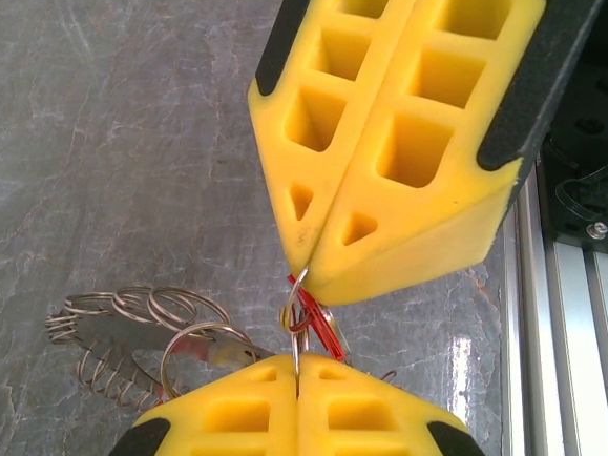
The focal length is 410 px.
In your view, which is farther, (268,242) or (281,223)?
(268,242)

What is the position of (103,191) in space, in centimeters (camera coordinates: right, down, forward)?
(-15.6, -2.8, 31.5)

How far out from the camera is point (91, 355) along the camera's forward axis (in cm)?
24.6

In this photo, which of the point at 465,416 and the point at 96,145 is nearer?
the point at 465,416

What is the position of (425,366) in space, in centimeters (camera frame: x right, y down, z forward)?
(7.6, 8.6, 26.0)

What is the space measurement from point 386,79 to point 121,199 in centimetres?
28.8

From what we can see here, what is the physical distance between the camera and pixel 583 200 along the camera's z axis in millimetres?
334

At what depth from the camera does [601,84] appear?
0.10m

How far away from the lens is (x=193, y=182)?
32.7cm

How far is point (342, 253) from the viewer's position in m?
0.07

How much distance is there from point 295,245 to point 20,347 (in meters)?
0.25

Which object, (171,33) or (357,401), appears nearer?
(357,401)

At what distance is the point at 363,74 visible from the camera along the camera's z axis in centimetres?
7.0

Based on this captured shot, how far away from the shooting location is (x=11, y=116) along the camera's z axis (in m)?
0.35

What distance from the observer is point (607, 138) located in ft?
0.35

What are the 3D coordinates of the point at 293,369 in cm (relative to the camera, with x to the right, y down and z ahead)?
(-0.2, 2.8, 8.3)

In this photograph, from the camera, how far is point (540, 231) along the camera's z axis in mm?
328

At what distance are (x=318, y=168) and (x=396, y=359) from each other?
0.22m

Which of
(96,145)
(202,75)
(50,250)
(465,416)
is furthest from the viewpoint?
(202,75)

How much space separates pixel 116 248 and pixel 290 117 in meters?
0.25

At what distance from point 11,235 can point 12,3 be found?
12.91 inches

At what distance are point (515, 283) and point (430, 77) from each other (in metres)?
0.27

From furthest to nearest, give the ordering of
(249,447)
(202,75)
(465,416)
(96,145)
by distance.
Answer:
1. (202,75)
2. (96,145)
3. (465,416)
4. (249,447)
